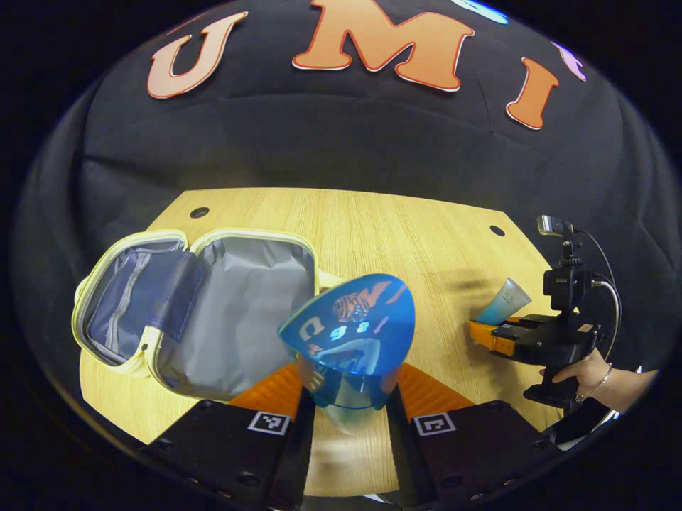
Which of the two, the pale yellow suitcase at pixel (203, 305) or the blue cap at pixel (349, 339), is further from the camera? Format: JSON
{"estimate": "pale yellow suitcase"}
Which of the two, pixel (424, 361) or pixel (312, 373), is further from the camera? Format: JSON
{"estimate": "pixel (424, 361)"}
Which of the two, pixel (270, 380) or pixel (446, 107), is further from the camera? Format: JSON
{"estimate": "pixel (446, 107)"}
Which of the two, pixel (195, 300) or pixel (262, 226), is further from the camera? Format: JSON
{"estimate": "pixel (262, 226)"}
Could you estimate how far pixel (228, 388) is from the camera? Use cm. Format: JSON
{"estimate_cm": 21.5}
